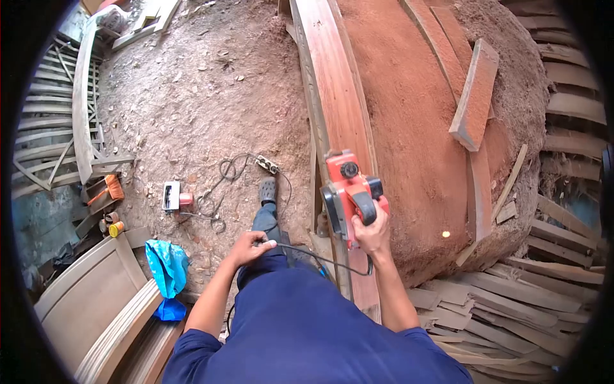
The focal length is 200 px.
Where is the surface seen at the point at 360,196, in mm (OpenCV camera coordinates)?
(99, 10, 417)

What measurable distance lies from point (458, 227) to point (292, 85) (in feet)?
4.099

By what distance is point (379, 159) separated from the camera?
2.462 ft

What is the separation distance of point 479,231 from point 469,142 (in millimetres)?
416

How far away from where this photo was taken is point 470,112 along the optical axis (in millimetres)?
493

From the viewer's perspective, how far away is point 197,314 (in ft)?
1.032

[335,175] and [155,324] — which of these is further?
[155,324]

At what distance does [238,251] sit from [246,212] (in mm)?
929

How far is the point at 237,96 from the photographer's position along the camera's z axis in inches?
45.92

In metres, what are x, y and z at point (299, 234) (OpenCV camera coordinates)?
(-0.106, 0.300, 1.389)

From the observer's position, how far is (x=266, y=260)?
23.09 inches

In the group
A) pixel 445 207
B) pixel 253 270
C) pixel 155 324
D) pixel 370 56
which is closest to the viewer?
pixel 253 270

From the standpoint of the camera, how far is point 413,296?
1.160m

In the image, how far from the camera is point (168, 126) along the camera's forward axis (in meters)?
1.109

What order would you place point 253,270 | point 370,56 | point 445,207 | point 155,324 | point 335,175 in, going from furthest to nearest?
point 155,324
point 445,207
point 370,56
point 253,270
point 335,175

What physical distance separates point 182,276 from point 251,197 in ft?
2.834

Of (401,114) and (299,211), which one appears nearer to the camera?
(401,114)

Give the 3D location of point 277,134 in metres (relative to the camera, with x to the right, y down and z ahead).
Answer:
(-0.248, -0.384, 1.267)

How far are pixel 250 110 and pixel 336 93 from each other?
913 mm

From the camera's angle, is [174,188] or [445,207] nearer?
[445,207]

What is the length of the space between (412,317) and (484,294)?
5.175 ft

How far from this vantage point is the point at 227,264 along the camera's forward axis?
434 mm

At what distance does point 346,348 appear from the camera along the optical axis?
0.600ft
